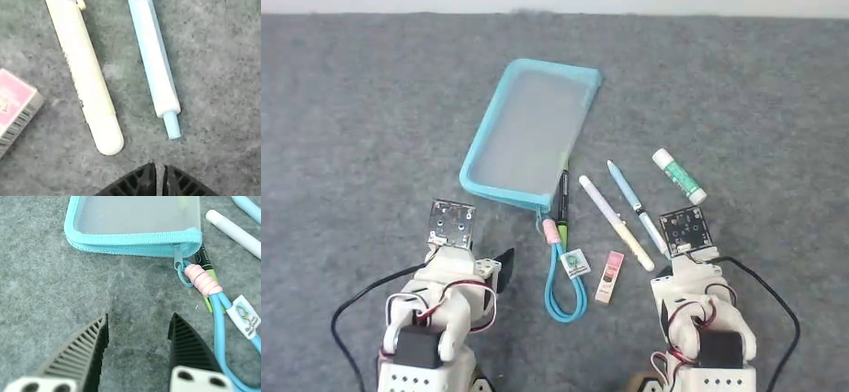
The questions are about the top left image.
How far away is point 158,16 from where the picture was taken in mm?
159

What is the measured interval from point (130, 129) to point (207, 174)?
3.8 cm

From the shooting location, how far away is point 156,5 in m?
0.160

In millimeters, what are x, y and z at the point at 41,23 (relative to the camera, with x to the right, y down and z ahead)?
(-37, -31, 157)

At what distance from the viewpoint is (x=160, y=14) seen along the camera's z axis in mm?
159

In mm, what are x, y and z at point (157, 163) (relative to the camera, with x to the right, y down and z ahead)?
(11, 28, 143)

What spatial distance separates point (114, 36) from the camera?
0.156 metres

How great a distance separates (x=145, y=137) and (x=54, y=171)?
3.9 cm

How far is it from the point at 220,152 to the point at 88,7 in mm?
87

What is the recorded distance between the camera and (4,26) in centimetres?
15.6

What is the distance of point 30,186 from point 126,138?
0.138 feet

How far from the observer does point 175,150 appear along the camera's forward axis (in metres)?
0.145

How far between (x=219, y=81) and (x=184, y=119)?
0.025m

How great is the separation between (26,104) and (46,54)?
0.029 meters

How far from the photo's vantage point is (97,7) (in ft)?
0.521

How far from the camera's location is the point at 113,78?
0.152m

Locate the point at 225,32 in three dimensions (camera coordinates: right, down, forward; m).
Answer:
(0.044, -0.031, 0.158)

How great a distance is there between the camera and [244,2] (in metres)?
0.162
